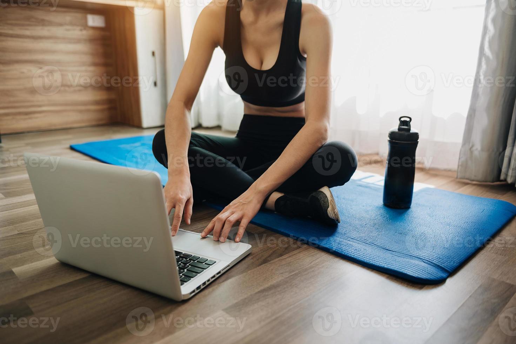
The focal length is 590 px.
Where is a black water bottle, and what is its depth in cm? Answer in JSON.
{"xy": [401, 165], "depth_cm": 158.6}
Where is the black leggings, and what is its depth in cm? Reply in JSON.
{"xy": [257, 156], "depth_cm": 173.3}
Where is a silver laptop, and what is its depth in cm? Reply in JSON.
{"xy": [122, 227], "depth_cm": 110.0}
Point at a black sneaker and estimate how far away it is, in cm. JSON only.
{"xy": [310, 205], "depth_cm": 149.2}
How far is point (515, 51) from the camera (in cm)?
180.7
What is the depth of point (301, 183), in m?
1.535
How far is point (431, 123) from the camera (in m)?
2.111
